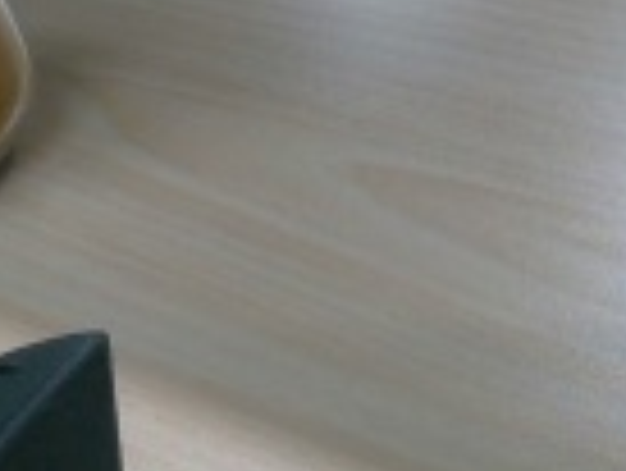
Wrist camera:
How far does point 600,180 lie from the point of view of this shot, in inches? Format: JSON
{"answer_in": 8.2}
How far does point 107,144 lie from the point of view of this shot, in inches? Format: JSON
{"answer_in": 9.3}
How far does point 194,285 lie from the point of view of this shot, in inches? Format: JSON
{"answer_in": 7.7}
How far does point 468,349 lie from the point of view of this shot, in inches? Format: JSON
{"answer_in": 6.9}
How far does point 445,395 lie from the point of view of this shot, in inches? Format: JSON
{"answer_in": 6.6}
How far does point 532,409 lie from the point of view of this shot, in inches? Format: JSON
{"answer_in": 6.4}
